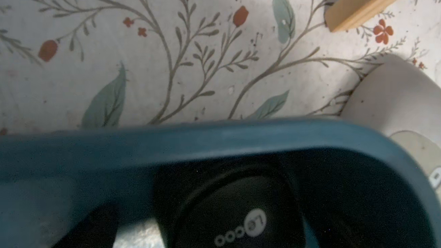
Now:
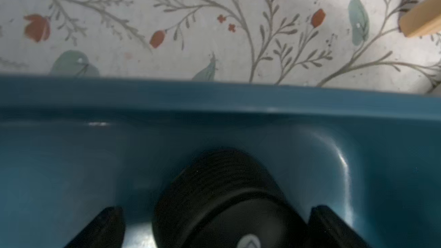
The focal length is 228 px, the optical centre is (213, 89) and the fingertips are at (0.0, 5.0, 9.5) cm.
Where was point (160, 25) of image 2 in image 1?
[50, 34]
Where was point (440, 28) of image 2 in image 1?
[364, 21]
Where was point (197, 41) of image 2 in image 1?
[101, 50]
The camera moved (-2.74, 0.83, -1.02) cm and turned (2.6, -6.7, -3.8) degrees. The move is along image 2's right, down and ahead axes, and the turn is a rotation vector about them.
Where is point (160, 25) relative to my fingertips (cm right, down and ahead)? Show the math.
Match in image 1: (50, 34)
Lens distortion: small
Without the rotation = (50, 34) rotated by (-2.6, 6.7, 3.8) degrees = (92, 39)
Parallax in x = 92 − 160 = -68 px
Pixels from centre = 92 − 213 = -121 px
Depth = (focal length × move right − pixels from centre × move ahead) / parallax = (228 × (-2.74) − (-121) × (-1.02)) / (-68) = (-624.72 − 123.42) / (-68) = -748.14 / (-68) = 11.0 cm
Right of the camera ≈ -2.6 cm
Down from the camera ≈ -2.9 cm
From the fingertips = (right, down, depth) − fingertips = (-2.6, -2.9, 11.0) − (0.0, 5.0, 9.5) = (-2.6, -7.9, 1.5) cm
Would the fingertips close on that exact spot? no
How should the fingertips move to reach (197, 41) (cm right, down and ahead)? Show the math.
Match in image 1: (101, 50)
Lens distortion: small
Without the rotation = (101, 50) rotated by (-2.6, 6.7, 3.8) degrees = (135, 56)
Parallax in x = 135 − 197 = -62 px
Pixels from centre = 135 − 213 = -78 px
Depth = (focal length × move right − pixels from centre × move ahead) / parallax = (228 × (-2.74) − (-78) × (-1.02)) / (-62) = (-624.72 − 79.56) / (-62) = -704.28 / (-62) = 11.4 cm
Right of the camera ≈ -0.8 cm
Down from the camera ≈ -2.2 cm
From the fingertips = (right, down, depth) − fingertips = (-0.8, -2.2, 11.4) − (0.0, 5.0, 9.5) = (-0.8, -7.2, 1.9) cm
Would the fingertips close on that exact spot? no
